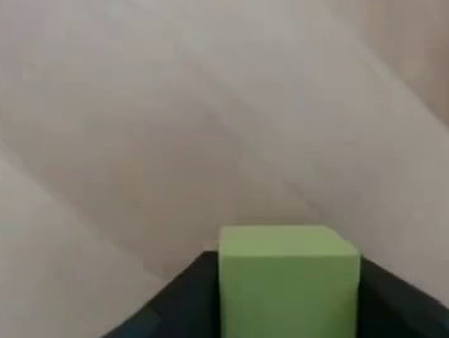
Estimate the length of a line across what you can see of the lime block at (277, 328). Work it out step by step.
True size ~ 2.9 cm
Opposite edges: (221, 330), (357, 327)
Size in pixels = sqrt((357 - 221)**2 + (330 - 327)**2) = 136 px
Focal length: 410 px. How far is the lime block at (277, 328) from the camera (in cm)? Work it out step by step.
Depth = focal length * true size / size in pixels = 410 * 2.9 / 136 = 8.7 cm
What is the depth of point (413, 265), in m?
0.13
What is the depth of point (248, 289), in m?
0.09
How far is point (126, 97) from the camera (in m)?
0.11
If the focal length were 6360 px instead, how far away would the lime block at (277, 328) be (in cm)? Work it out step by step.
Depth = focal length * true size / size in pixels = 6360 * 2.9 / 136 = 135.6 cm
